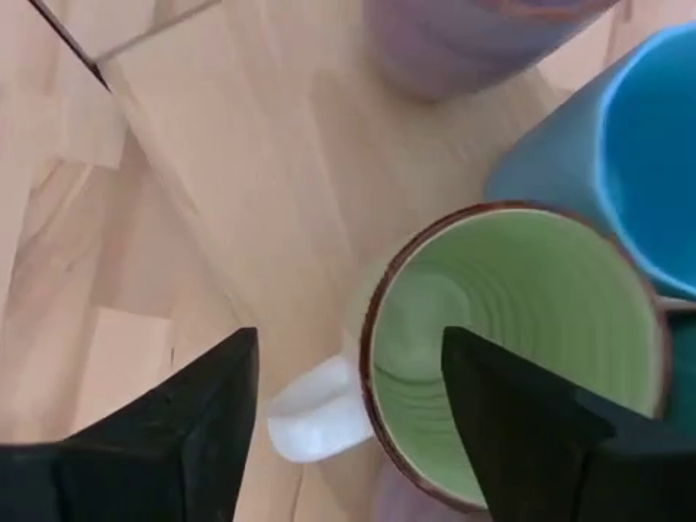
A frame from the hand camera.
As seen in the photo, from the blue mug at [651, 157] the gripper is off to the left.
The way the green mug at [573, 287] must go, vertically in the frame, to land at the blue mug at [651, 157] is up.
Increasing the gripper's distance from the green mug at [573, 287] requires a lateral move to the left.
